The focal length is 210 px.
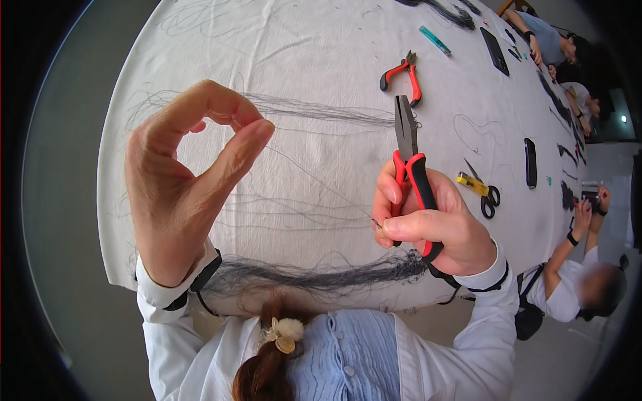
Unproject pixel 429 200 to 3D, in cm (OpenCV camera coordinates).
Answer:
(6.3, -0.1, 12.8)

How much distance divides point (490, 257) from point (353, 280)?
0.20m

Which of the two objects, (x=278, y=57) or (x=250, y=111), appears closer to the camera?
(x=250, y=111)

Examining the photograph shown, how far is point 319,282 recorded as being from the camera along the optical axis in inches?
10.75

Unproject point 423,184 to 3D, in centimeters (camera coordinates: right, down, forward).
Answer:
(5.9, -1.2, 12.6)

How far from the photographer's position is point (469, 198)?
0.32m

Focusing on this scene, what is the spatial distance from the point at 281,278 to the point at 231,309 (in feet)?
0.34

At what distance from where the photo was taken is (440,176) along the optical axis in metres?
0.14

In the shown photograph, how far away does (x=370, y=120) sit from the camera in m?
0.28

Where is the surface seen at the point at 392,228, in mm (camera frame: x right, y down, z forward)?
(38, 16, 129)

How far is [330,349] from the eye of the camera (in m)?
0.17

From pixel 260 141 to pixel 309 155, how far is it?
0.559 feet

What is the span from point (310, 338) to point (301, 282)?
87mm

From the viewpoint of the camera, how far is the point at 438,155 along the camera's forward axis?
301 millimetres

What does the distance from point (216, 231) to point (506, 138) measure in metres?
0.61

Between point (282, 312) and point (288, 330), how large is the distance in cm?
10.2

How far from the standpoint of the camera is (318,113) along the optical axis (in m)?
0.26

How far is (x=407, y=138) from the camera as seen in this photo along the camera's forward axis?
11.9cm

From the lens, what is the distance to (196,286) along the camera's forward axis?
19.9 centimetres
